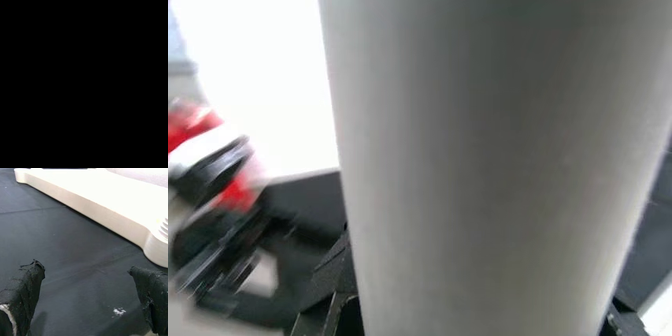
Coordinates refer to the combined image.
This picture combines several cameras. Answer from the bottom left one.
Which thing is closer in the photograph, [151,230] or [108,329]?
[108,329]

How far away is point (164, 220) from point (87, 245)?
4.36 inches

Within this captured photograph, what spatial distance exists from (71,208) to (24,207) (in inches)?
4.25

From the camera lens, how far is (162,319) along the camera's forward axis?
0.234ft

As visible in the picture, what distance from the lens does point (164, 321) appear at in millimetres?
70

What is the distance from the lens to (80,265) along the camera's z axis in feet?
0.638

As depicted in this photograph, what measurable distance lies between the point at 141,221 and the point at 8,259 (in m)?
0.195

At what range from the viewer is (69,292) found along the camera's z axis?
158 mm

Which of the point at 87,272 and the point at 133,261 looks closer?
the point at 87,272

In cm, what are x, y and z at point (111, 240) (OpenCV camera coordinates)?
(4.8, -2.1, 25.1)

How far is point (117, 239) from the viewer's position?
25.4cm

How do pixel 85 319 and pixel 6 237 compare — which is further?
pixel 6 237

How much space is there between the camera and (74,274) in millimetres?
180

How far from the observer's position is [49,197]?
0.379 metres

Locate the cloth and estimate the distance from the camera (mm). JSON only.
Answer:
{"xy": [54, 245], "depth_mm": 223}

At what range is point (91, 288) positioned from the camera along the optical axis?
6.56 inches

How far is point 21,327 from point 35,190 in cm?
41.9

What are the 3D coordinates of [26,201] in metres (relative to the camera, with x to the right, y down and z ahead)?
(-0.143, -0.124, 0.344)
